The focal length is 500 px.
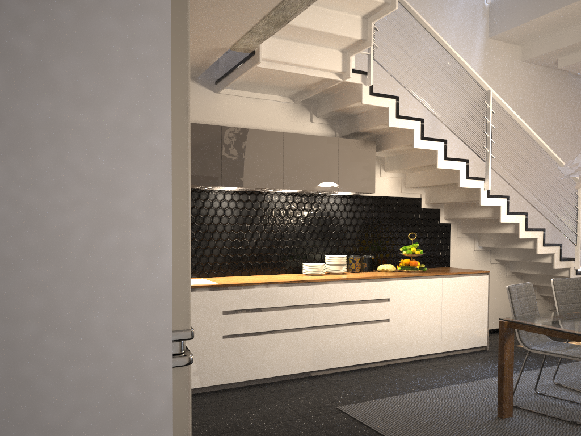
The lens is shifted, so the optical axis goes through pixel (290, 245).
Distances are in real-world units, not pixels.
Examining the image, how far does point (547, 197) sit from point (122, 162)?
19.1 ft

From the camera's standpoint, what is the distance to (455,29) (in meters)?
6.04

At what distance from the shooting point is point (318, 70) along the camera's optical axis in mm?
4162

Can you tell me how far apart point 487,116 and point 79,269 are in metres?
5.24

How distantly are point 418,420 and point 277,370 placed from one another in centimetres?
134

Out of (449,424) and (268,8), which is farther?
(449,424)

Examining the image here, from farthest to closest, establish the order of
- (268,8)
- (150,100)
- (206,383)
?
(206,383) → (268,8) → (150,100)

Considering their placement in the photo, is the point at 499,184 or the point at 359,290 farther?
the point at 499,184

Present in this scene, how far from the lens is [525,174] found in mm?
5295

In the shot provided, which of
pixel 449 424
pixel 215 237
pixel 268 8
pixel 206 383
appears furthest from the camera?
pixel 215 237

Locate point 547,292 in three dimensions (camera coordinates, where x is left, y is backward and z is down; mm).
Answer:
(-3455, -6746, 623)

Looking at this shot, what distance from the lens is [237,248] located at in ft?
15.8

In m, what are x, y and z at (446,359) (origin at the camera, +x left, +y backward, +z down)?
(-1.62, -5.22, 1.18)

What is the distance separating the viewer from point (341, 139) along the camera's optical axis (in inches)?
194

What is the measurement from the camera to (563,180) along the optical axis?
18.3ft

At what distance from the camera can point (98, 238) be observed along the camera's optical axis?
456 mm

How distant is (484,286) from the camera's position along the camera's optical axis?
5.54 meters

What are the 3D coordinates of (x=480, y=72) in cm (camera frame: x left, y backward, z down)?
(-237, -626, -215)

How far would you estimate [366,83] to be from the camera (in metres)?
4.39

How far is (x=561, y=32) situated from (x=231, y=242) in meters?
4.79

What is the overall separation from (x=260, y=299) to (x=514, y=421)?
2128 millimetres

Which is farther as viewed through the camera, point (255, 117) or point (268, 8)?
point (255, 117)

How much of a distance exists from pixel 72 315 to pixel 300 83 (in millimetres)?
4390
